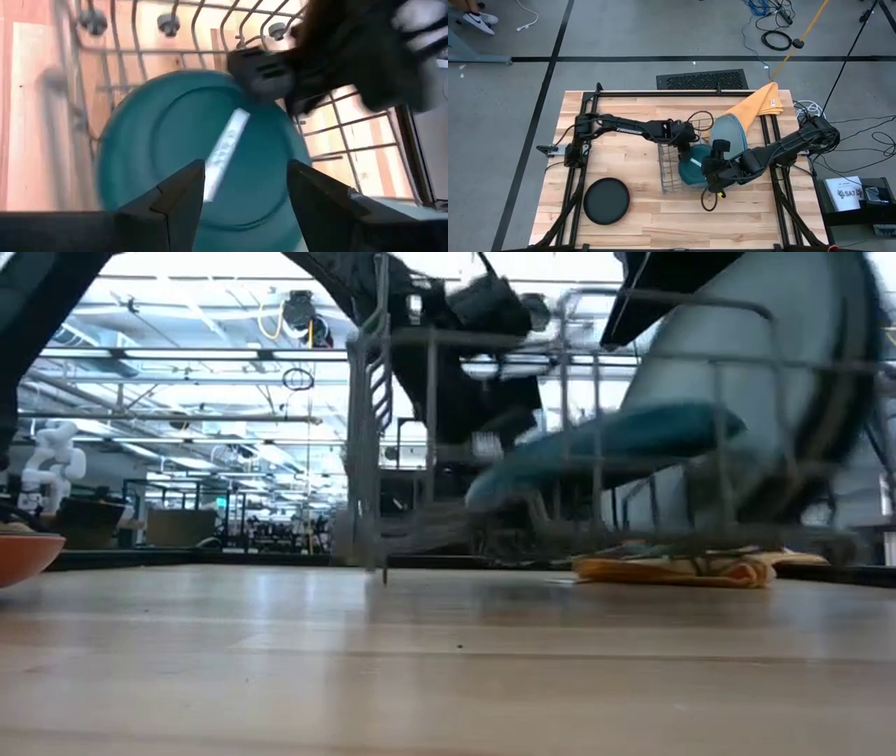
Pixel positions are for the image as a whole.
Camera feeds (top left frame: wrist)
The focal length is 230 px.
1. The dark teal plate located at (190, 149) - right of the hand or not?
No
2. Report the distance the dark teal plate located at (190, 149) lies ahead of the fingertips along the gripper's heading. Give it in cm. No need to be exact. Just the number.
8
